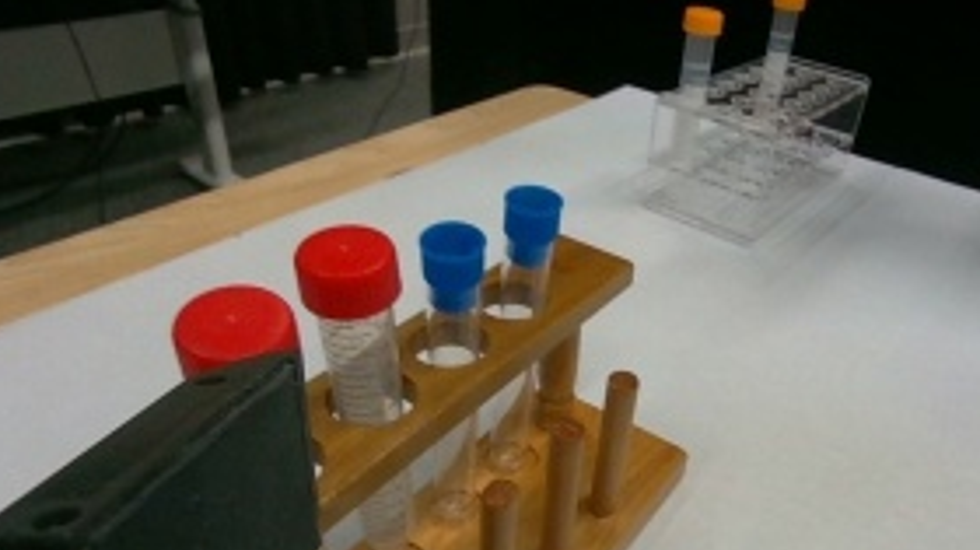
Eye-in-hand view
Operator: Checking: how far is the orange cap at (x=701, y=15) from my camera right now (inches)?
Robot: 16.9 inches
Operator: Give me the depth of the red cap at (x=344, y=257). (in inches)
Robot: 6.1 inches
Operator: Measure the width of the red cap at (x=344, y=257) from the image. (in inches)
Robot: 0.8 inches
